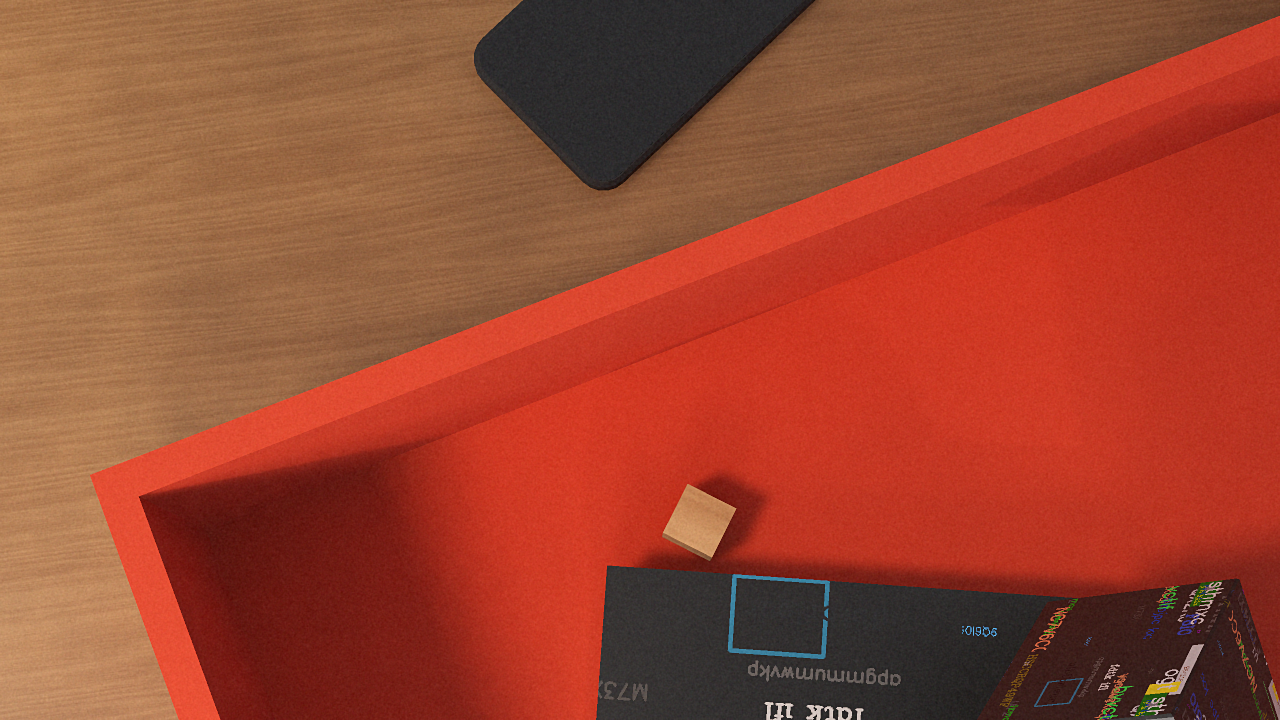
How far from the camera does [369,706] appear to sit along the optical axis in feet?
2.636

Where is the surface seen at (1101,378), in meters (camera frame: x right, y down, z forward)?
(0.155, 0.006, 0.823)

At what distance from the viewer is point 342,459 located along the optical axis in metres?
0.777

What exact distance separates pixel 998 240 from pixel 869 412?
0.242 ft

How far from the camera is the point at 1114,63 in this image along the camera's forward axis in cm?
84.2

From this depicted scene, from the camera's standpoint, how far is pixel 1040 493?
817 mm

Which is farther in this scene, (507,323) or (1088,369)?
(1088,369)

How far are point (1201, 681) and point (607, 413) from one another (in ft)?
0.740

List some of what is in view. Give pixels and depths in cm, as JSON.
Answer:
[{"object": "cube", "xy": [698, 522], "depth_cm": 79.6}]

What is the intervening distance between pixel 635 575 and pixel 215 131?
0.690ft

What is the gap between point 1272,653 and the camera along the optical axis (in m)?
0.810

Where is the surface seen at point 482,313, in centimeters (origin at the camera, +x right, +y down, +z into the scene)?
(-5.3, -1.6, 82.7)

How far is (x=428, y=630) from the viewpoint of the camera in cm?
80.7

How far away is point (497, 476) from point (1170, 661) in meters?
0.237

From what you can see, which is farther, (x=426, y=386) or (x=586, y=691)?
(x=586, y=691)

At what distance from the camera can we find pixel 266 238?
0.830 meters

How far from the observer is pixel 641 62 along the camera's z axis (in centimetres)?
83.2
